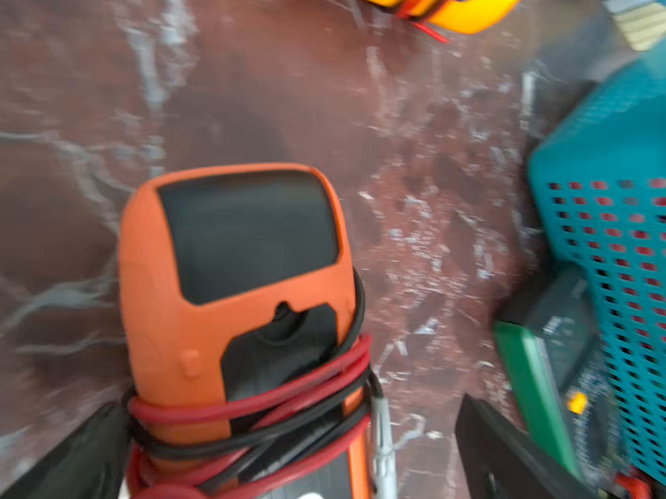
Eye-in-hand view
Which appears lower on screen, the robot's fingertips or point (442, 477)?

point (442, 477)

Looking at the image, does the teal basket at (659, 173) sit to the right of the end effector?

yes

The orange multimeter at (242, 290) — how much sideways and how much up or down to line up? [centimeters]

left by 1.5; up by 2.8

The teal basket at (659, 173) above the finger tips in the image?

yes

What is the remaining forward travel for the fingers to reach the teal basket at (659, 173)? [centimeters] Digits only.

11.2

